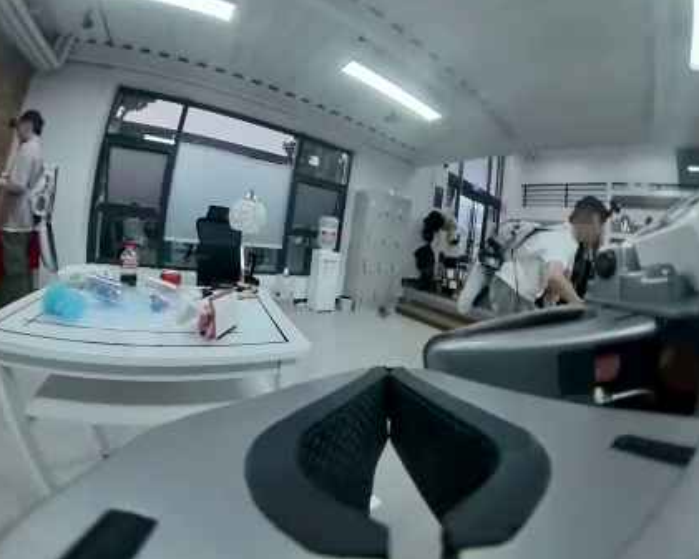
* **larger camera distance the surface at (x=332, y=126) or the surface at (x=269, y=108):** The surface at (x=332, y=126)
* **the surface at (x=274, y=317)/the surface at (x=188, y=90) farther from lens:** The surface at (x=188, y=90)
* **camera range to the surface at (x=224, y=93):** 251cm
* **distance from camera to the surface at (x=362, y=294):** 379cm
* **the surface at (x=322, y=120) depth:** 322cm
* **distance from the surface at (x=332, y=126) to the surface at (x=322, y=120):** 18cm
